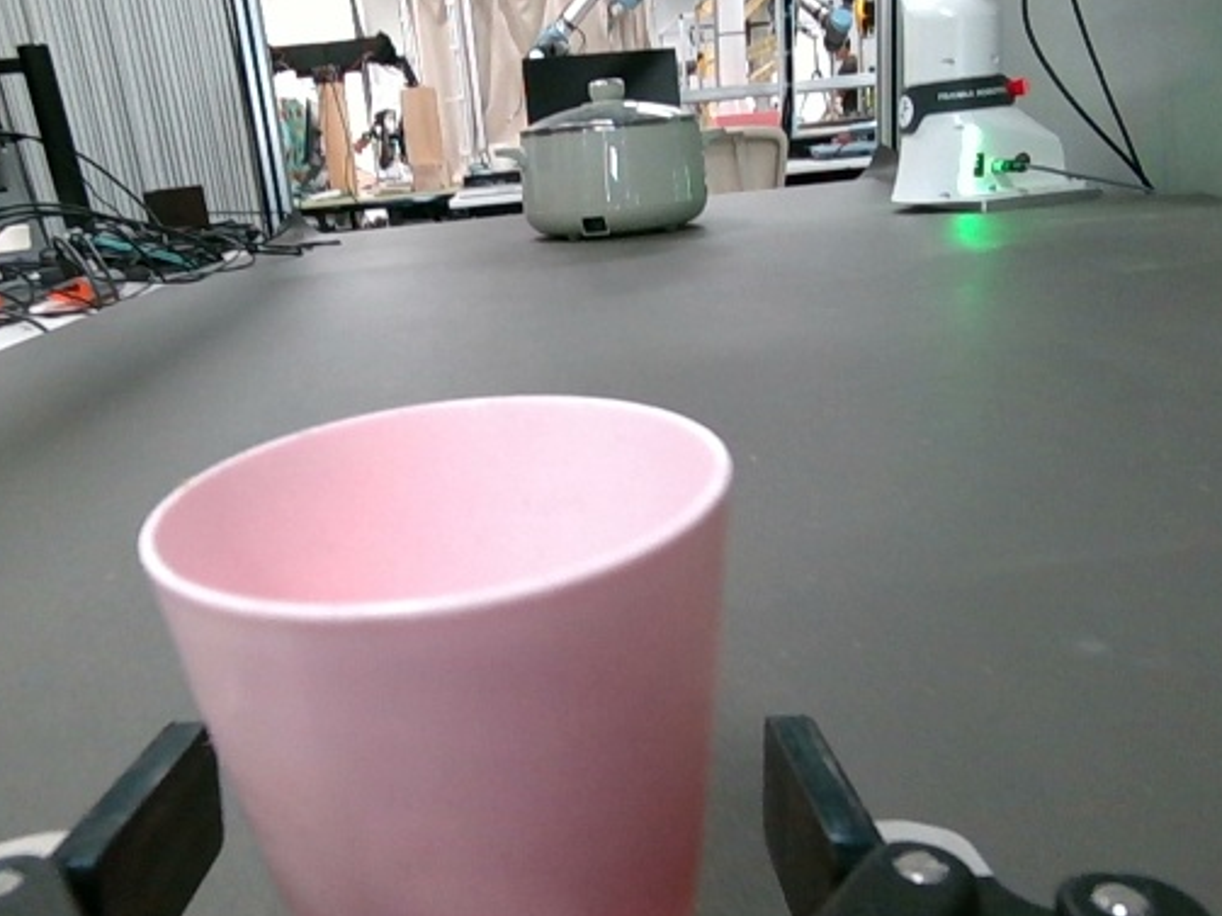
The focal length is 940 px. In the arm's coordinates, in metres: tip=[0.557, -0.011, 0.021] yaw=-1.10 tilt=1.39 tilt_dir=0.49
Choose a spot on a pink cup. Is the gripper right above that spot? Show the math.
Pink cup: at (445, 674)
Where the gripper would land: (498, 783)
Offset right in the picture ~ 0.006 m (measured parallel to the ground, though from here the point appears left of the landing spot)
Offset up in the picture ~ -0.061 m (measured parallel to the ground, though from here the point appears above the landing spot)
Picture right, in the arm's axes = (cos(yaw), sin(yaw)) = (cos(-1.10), sin(-1.10)) = (0.454, -0.891)
Picture up, in the arm's axes = (-sin(yaw), cos(yaw)) = (0.891, 0.454)
Move = offset right * picture right + offset up * picture up = 0.006 * (0.454, -0.891) + (-0.061) * (0.891, 0.454) = (-0.052, -0.033) m
Target = tip + move = (0.557, -0.011) + (-0.052, -0.033) = (0.505, -0.044) m
Distance to move = sqrt((-0.052)**2 + (-0.033)**2) = 0.062 m
Lined up (within 0.02 m)? 0.062 >= 0.02, so no
